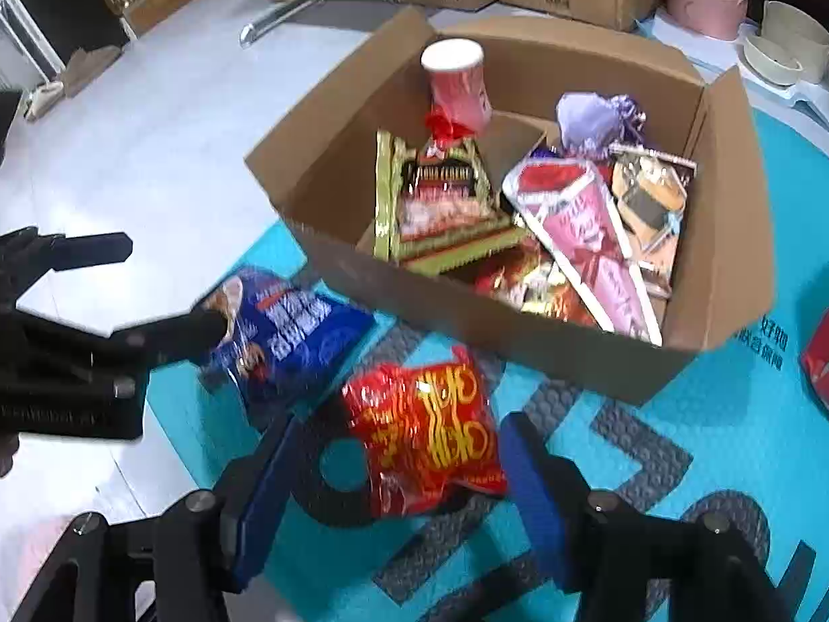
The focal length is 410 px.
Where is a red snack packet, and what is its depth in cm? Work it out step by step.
Position in the image: (424, 427)
Endpoints: (408, 368), (440, 502)
Span in the image = sqrt((440 - 408)**2 + (502 - 368)**2) = 138 px
Physical span ~ 7.6 cm
Depth = focal length * physical span / span in the image = 410 * 7.6 / 138 = 22.6 cm
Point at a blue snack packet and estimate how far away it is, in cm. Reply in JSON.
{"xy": [290, 339], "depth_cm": 26.0}
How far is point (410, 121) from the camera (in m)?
0.317
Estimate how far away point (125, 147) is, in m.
0.562
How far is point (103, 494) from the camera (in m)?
0.267
